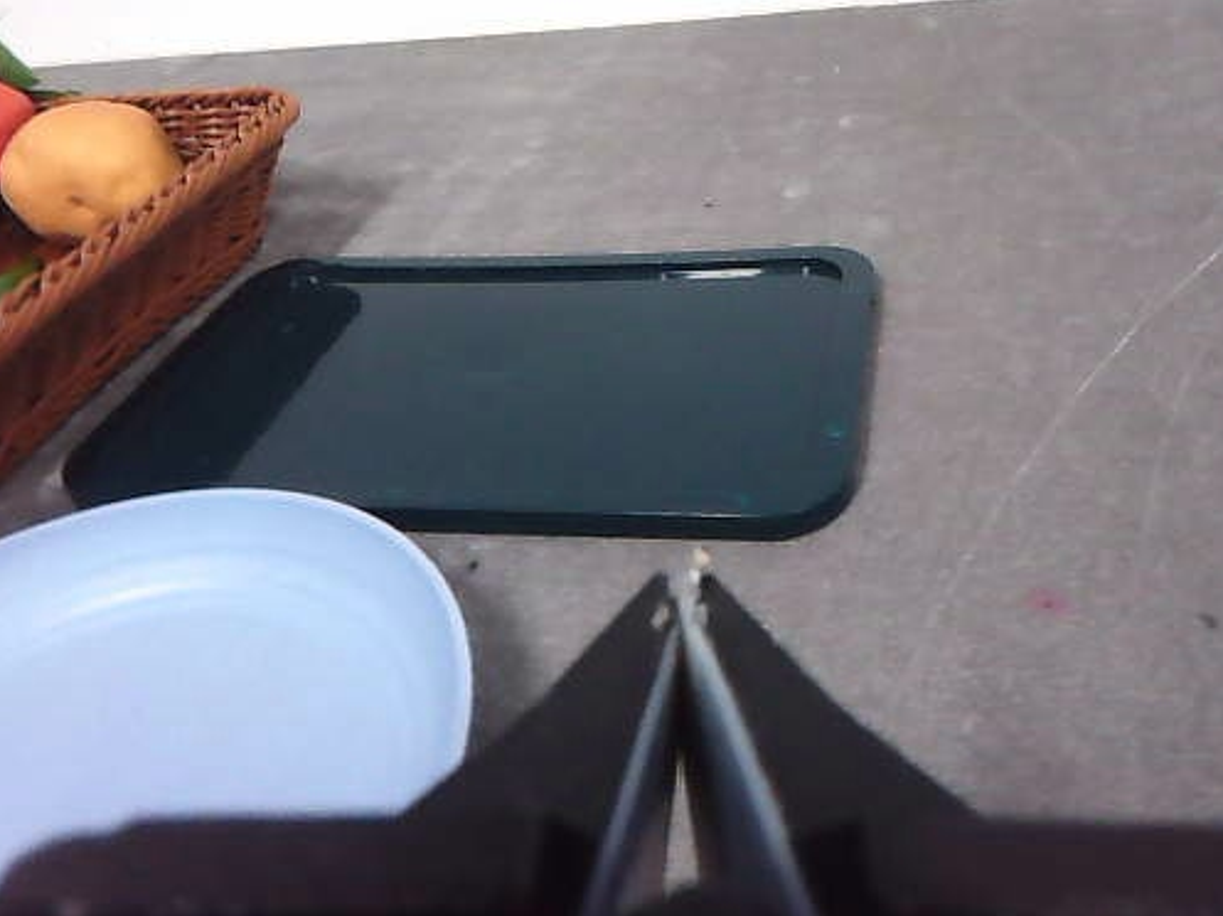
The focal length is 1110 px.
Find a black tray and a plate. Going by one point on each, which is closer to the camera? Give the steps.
Black tray: pixel (680, 392), depth: about 37.5 cm
Plate: pixel (200, 651), depth: about 30.7 cm
Comparison: 30.7 < 37.5
Answer: plate
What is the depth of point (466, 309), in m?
0.443
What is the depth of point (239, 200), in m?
0.483
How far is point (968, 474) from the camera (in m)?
0.328
